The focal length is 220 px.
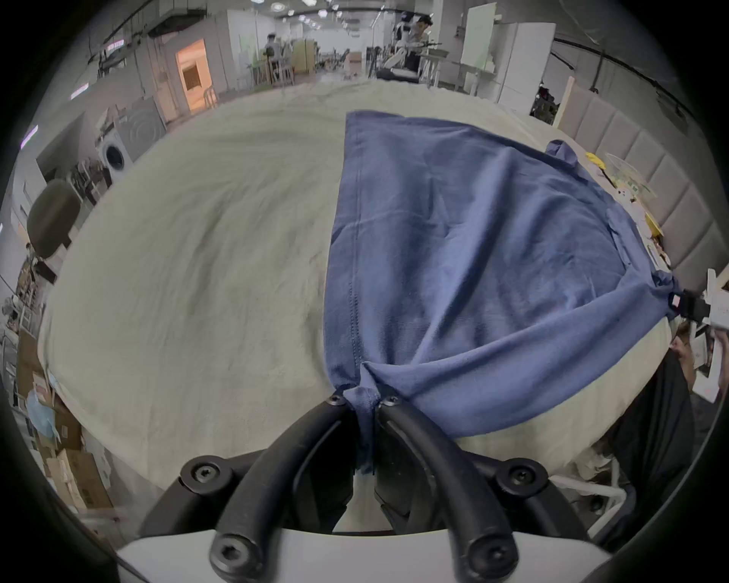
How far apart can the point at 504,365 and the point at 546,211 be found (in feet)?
0.612

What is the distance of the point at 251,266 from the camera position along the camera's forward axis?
0.139 m

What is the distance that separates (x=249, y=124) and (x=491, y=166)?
0.431m

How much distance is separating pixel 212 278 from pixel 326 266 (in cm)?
8.7

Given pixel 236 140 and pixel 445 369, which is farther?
pixel 236 140

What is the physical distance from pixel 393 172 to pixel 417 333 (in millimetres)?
149

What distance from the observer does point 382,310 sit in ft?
0.432

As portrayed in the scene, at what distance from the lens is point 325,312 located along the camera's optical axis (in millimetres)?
129

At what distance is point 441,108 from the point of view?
0.363 m

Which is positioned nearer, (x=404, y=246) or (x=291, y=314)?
(x=291, y=314)

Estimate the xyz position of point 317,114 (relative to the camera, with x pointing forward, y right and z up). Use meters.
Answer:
(0.301, -0.087, 0.326)

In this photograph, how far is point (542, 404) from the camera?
0.103 meters

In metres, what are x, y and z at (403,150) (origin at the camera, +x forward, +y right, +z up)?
(0.210, 0.043, 0.162)

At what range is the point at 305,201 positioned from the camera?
0.169 metres

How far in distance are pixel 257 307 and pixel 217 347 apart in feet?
0.123

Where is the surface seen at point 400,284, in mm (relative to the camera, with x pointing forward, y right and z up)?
(142, 23, 6)

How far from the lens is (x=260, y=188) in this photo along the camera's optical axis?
182 mm

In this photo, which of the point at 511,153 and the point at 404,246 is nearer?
the point at 404,246

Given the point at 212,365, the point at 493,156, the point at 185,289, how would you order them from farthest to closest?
1. the point at 493,156
2. the point at 185,289
3. the point at 212,365

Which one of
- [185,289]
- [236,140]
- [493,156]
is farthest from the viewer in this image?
[236,140]

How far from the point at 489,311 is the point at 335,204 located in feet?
0.477

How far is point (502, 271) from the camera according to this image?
0.151 m

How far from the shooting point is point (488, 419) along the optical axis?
0.105m
